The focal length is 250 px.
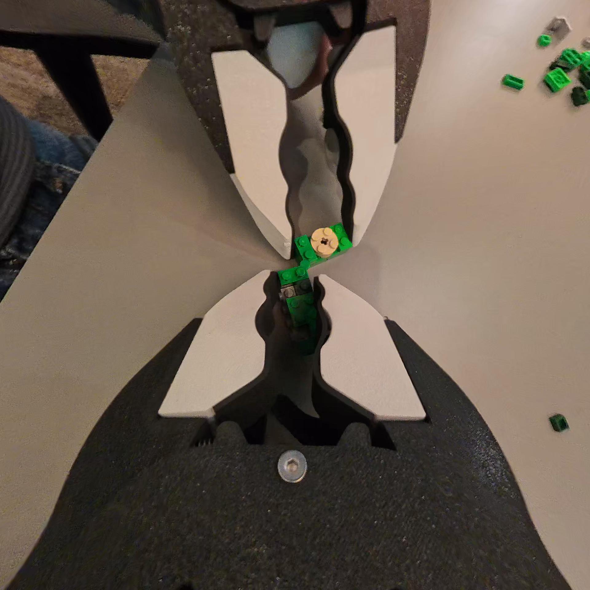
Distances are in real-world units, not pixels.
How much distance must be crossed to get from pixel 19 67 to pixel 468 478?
1528 mm

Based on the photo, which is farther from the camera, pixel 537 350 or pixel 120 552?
pixel 537 350

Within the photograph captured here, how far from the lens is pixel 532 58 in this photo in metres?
0.215

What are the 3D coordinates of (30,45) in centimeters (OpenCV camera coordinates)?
(-25.5, -24.0, 23.8)

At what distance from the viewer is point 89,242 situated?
14.2cm

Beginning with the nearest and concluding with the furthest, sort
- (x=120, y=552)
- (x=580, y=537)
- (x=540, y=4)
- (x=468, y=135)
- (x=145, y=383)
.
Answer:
(x=120, y=552), (x=145, y=383), (x=580, y=537), (x=468, y=135), (x=540, y=4)

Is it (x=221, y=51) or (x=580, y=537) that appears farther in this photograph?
(x=580, y=537)

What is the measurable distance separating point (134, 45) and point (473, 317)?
0.377 metres

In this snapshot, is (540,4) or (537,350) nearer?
(537,350)

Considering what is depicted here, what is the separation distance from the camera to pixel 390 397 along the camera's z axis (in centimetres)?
6.7

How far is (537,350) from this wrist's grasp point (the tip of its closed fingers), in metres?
0.167

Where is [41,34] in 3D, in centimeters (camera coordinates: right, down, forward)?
(-23.1, -23.8, 22.6)

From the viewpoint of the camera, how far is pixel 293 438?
0.443 ft

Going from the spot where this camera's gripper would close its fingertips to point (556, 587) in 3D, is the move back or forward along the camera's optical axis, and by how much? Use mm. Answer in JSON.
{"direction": "back", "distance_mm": 104}

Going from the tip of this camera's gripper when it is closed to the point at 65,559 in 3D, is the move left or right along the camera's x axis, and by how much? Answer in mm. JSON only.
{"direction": "left", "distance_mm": 36}

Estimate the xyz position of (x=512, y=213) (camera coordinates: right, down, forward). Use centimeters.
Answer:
(15.9, -6.0, 18.1)

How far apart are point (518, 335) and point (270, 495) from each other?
0.192 meters

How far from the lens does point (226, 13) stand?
0.283ft

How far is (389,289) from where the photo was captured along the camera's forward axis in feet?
0.521

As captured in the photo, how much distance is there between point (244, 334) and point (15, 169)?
19.0 cm

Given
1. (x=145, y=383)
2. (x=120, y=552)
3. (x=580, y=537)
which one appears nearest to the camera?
(x=120, y=552)

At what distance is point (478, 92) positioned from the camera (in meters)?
0.200

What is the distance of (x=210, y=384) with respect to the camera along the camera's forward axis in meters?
0.069

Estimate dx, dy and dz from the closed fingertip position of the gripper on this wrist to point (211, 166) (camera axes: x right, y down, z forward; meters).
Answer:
(-0.054, -0.074, 0.017)

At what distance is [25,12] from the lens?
226mm

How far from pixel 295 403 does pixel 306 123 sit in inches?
7.31
